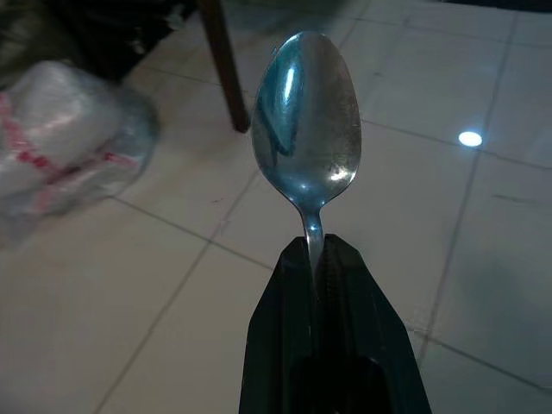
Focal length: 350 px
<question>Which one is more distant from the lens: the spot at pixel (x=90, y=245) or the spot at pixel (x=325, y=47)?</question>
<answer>The spot at pixel (x=90, y=245).</answer>
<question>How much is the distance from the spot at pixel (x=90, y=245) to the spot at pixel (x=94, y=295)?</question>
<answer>5.8 inches.</answer>
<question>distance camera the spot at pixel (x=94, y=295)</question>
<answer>35.2 inches.</answer>
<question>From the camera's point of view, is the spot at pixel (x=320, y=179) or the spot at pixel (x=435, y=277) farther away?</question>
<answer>The spot at pixel (x=435, y=277).</answer>
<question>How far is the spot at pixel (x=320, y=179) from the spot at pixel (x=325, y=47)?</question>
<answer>1.9 inches.</answer>
